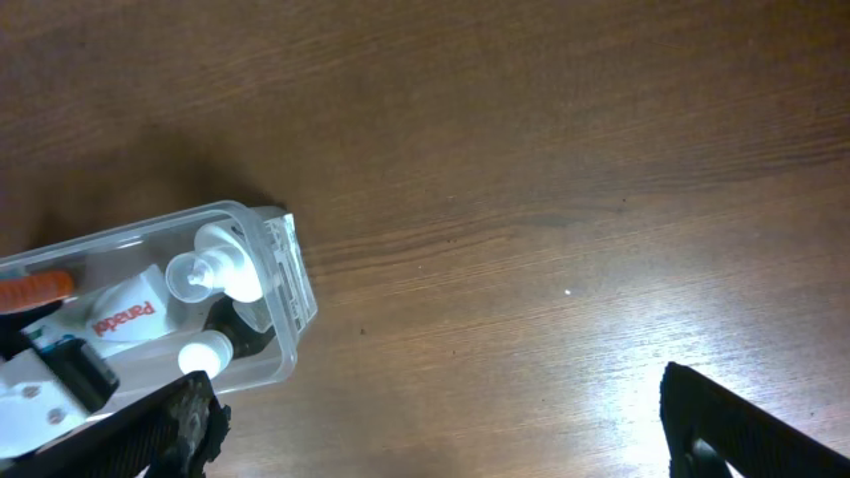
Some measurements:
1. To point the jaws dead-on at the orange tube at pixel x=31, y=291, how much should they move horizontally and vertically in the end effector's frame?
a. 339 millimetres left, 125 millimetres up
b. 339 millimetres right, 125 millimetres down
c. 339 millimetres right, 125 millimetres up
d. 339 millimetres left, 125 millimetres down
d. 339 millimetres left, 125 millimetres down
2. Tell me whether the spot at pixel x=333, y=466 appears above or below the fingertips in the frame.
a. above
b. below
b. below
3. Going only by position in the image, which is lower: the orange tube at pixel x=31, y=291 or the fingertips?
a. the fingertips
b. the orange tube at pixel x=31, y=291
a. the fingertips
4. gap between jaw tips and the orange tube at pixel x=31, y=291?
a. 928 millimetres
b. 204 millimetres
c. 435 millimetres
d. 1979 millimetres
c. 435 millimetres
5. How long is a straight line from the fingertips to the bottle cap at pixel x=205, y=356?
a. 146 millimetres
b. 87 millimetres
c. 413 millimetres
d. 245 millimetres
d. 245 millimetres
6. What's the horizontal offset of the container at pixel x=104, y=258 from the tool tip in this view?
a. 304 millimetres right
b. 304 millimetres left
b. 304 millimetres left
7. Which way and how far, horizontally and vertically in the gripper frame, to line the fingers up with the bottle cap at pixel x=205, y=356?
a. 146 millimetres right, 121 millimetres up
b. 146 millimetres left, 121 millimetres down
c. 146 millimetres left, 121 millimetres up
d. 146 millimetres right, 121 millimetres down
b. 146 millimetres left, 121 millimetres down
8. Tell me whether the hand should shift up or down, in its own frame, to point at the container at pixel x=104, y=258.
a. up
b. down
b. down
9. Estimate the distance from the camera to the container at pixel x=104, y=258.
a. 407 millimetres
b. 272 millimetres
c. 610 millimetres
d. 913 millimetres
a. 407 millimetres
